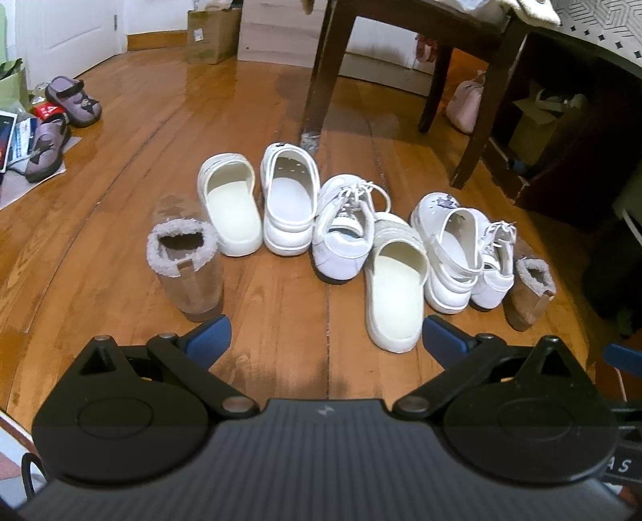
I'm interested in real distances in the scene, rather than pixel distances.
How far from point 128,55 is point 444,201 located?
1998 mm

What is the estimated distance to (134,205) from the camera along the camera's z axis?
489mm

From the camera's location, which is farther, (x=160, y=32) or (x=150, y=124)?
(x=160, y=32)

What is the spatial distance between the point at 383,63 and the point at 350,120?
58.3 centimetres

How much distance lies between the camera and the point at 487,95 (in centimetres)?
54.9

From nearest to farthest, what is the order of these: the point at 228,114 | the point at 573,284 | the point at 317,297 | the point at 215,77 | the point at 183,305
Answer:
1. the point at 183,305
2. the point at 317,297
3. the point at 573,284
4. the point at 228,114
5. the point at 215,77

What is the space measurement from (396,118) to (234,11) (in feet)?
3.171

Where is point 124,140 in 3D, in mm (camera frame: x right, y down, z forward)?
(-538, -301, 634)

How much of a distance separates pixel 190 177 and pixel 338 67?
374 millimetres

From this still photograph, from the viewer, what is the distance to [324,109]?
55.9 cm

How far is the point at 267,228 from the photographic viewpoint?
472 mm

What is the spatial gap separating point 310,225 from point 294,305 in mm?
130

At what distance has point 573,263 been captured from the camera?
642 mm

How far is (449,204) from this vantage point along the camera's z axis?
54.9 centimetres

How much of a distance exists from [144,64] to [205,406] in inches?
68.51

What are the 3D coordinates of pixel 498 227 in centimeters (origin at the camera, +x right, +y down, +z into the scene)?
(31.9, -4.4, 47.8)

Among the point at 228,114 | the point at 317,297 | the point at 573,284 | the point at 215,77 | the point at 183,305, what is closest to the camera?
the point at 183,305

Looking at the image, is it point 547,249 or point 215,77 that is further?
point 215,77

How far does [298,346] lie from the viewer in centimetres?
38.3

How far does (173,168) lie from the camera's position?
0.582 m

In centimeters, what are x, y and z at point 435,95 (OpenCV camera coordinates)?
(37.7, -52.7, 85.8)

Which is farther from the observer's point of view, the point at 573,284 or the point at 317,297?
the point at 573,284

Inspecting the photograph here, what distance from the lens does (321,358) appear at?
378 millimetres
